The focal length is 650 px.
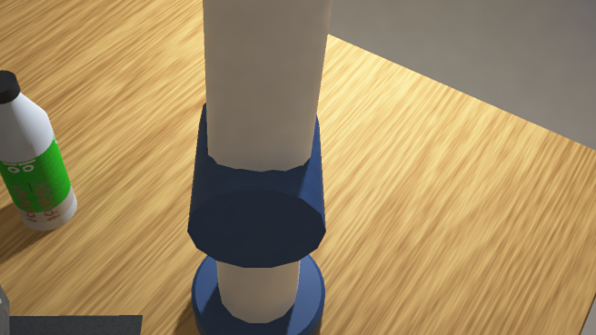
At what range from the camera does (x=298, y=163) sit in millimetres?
432

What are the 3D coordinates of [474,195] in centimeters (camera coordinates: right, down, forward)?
(19.5, 3.1, 72.9)

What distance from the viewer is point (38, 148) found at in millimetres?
591

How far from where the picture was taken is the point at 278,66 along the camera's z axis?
35.4 cm

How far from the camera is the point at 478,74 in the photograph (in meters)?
2.01

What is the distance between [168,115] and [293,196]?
411 mm

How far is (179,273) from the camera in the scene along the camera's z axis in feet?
2.12

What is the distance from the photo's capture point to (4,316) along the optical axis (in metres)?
0.59

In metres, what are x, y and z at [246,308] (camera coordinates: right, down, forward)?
(-0.044, 0.120, 0.560)

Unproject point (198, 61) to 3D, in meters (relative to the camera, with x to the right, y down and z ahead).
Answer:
(-0.132, -0.141, 0.855)

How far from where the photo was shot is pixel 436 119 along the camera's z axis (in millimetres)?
804

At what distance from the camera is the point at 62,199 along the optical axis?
656 millimetres

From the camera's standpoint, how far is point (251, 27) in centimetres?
33.3
